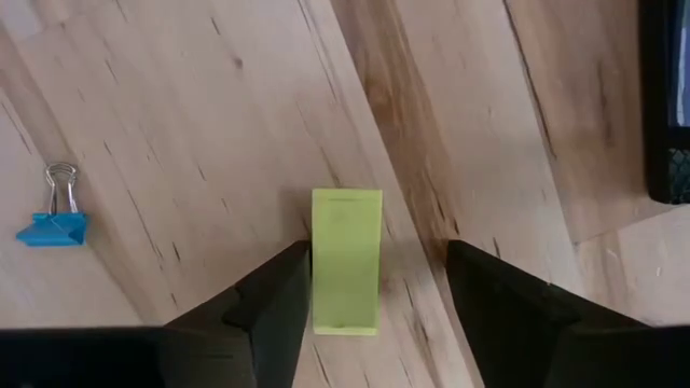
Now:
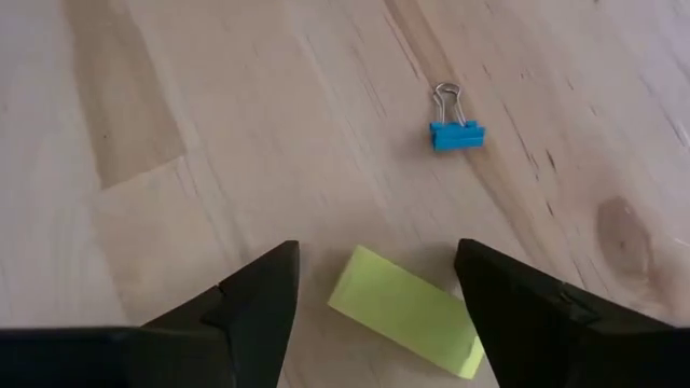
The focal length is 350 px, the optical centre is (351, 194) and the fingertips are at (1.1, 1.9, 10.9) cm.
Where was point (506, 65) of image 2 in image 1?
[128, 145]
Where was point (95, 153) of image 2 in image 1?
out of view
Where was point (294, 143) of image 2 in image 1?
out of view
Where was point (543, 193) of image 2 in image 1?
[168, 284]
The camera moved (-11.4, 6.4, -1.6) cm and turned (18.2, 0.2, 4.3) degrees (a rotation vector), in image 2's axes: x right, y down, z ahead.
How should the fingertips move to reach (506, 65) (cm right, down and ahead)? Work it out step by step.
In image 1: (128, 145)
Lens distortion: small
Corrected for the turn = (128, 145) rotated by (-18.2, -0.2, -4.3) degrees = (124, 274)
Disparity in x = 124 - 506 = -382 px
Pixels from centre = 124 - 351 = -227 px
Depth = (focal length * move right - pixels from centre * move ahead) / disparity = (350 * (-11.4) - (-227) * (-1.6)) / (-382) = (-3990 - 363.2) / (-382) = -4353.2 / (-382) = 11.4 cm
Right of the camera = (x - centre x) * depth / focal length = (506 - 351) * 11.4 / 350 = 5.0 cm
Down from the camera = (y - centre y) * depth / focal length = (65 - 194) * 11.4 / 350 = -4.2 cm
Offset = (right, down, depth) - fingertips = (5.0, -4.2, 11.4) - (1.1, 1.9, 10.9) = (3.9, -6.1, 0.5) cm
Would closing now pinch that exact spot? no
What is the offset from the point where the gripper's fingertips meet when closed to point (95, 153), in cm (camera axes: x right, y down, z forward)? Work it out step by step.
In image 1: out of view, so can't triangulate
Estimated depth: about 11.0 cm
Right of the camera: about -8.2 cm
Down from the camera: about -1.3 cm
Offset = (right, down, depth) - fingertips = (-8.2, -1.3, 11.0) - (1.1, 1.9, 10.9) = (-9.3, -3.2, 0.1) cm
Would closing now pinch that exact spot? no
